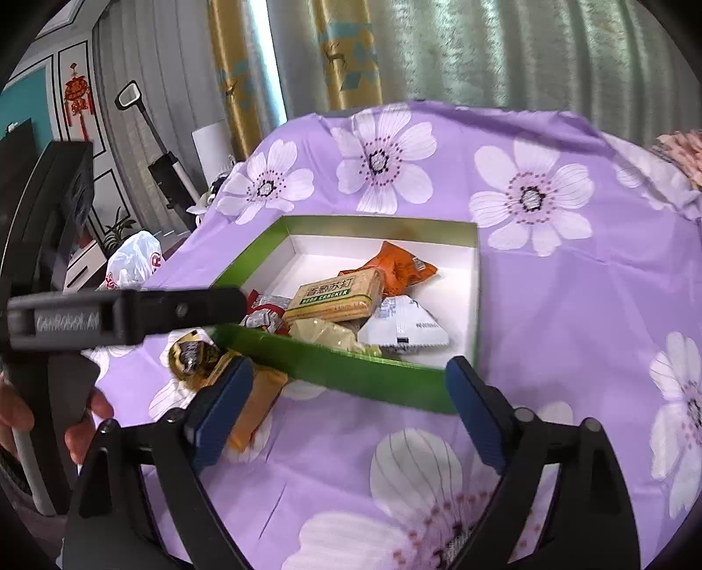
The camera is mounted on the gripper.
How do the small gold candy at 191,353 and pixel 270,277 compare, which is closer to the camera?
the small gold candy at 191,353
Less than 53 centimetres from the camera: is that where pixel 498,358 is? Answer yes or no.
yes
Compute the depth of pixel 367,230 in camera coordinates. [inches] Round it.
13 inches
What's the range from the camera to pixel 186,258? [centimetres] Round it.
47 centimetres
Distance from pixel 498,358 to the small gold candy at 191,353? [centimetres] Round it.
29 centimetres
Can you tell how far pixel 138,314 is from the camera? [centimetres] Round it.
8 centimetres
